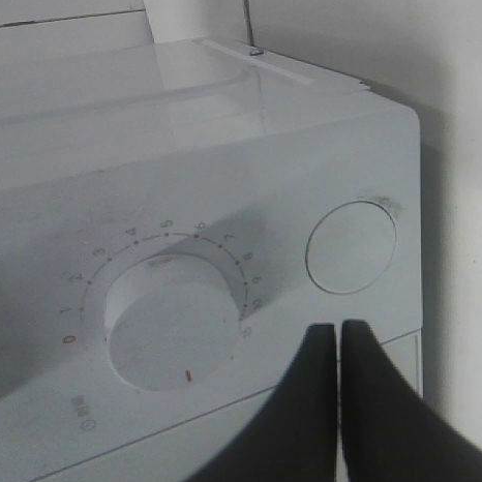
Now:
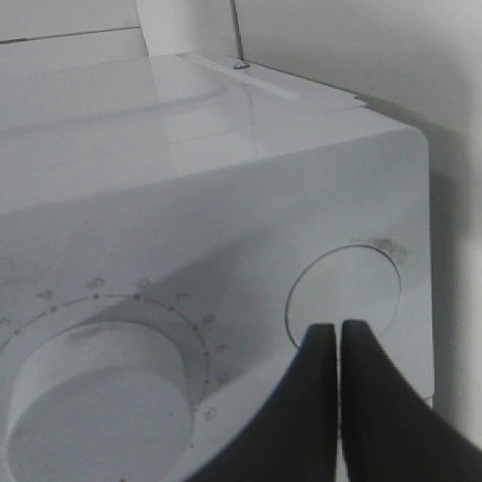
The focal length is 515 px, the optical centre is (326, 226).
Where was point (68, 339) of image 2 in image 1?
[147, 265]
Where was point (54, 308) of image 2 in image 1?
[136, 242]
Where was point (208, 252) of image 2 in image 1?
[248, 203]
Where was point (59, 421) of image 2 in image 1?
[145, 323]
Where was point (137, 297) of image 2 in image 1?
[195, 236]
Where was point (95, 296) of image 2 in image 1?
[166, 234]
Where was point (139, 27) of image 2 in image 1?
[143, 10]
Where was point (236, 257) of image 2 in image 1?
[269, 207]
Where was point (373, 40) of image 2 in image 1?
[374, 34]
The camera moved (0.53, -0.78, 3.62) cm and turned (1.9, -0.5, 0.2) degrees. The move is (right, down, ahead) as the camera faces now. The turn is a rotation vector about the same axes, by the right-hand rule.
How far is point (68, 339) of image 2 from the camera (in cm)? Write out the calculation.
Same point in image 1: (147, 265)
Lens distortion: small
With the camera's turn undone = (147, 265) rotated by (-1.9, 0.5, -0.2) degrees = (152, 283)
Disparity in x = 152 - 68 = 84 px
Pixels from centre = 152 - 326 = -174 px
Depth = (focal length * move right - pixels from centre * move ahead) / disparity = (515 * 0.53 - (-174) * 3.62) / 84 = (272.95 - (-629.88)) / 84 = 902.83 / 84 = 10.7 cm
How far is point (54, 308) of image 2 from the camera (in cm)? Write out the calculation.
Same point in image 1: (136, 242)
Lens distortion: small
With the camera's turn undone = (136, 242) rotated by (-1.9, 0.5, -0.2) degrees = (141, 260)
Disparity in x = 141 - 54 = 87 px
Pixels from centre = 141 - 326 = -185 px
Depth = (focal length * move right - pixels from centre * move ahead) / disparity = (515 * 0.53 - (-185) * 3.62) / 87 = (272.95 - (-669.7)) / 87 = 942.65 / 87 = 10.8 cm
